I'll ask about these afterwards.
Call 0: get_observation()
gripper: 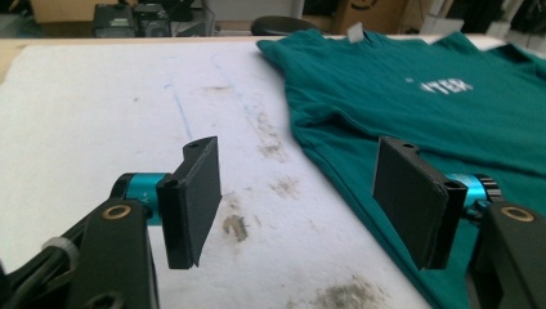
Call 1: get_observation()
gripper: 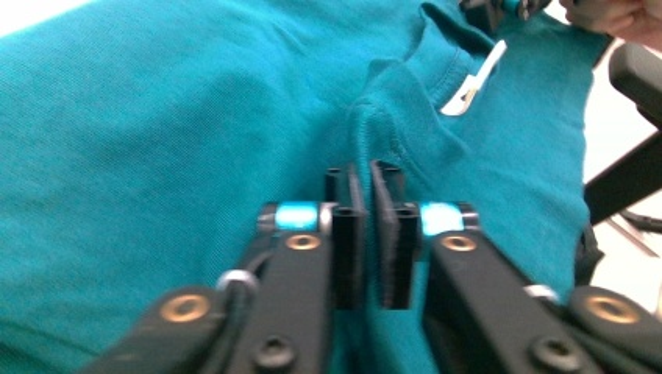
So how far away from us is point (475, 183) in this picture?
166 millimeters.
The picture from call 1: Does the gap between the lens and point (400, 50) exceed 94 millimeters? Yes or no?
Yes.
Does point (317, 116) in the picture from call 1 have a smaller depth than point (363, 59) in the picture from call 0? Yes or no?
Yes.
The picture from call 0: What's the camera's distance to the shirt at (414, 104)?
271 millimeters.
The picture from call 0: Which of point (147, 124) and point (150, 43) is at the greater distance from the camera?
Point (150, 43).
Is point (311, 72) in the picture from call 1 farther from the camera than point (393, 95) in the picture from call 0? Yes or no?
No.
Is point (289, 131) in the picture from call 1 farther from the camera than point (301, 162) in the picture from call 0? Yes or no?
No.
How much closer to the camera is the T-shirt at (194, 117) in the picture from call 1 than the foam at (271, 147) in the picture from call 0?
91 millimeters.
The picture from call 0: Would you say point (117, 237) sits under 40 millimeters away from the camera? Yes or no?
No.
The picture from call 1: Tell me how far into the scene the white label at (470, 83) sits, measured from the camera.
188 millimeters.
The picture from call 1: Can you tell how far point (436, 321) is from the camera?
72 millimeters.
